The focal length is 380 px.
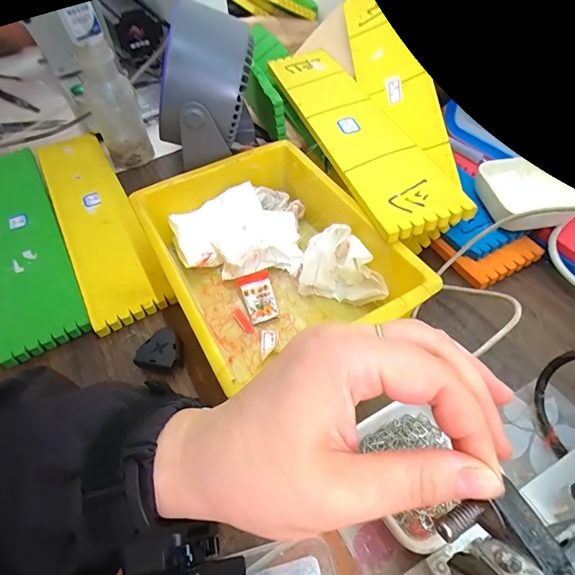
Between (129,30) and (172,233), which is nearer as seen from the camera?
(172,233)

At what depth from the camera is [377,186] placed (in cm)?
34.4

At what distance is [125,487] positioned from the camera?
0.16 metres

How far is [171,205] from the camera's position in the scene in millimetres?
390

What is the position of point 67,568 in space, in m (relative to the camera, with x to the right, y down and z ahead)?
(-0.099, 0.127, 0.172)

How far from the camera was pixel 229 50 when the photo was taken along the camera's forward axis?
48.3 cm

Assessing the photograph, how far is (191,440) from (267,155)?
325 mm

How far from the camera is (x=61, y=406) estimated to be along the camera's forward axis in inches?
7.82

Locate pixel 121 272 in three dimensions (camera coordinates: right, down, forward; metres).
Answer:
(-0.172, -0.015, 0.395)

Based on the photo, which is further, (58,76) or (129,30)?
(58,76)

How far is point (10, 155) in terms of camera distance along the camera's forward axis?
0.53 meters

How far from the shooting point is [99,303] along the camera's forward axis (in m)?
0.38

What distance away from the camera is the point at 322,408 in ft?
0.45

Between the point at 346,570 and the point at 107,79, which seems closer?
the point at 346,570

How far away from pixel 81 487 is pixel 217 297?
20.9 cm

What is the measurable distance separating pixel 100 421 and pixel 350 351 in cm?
12.9

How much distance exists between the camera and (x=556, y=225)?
0.38 meters

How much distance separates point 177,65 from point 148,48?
0.28 meters

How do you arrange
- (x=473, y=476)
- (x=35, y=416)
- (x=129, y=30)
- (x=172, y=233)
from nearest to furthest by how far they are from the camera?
(x=473, y=476) < (x=35, y=416) < (x=172, y=233) < (x=129, y=30)

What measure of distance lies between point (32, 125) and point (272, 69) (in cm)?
38.3

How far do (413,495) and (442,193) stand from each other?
261 millimetres

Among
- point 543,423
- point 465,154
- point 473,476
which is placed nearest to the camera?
point 473,476

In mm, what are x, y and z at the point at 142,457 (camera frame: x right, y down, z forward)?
(-62, 72, 161)
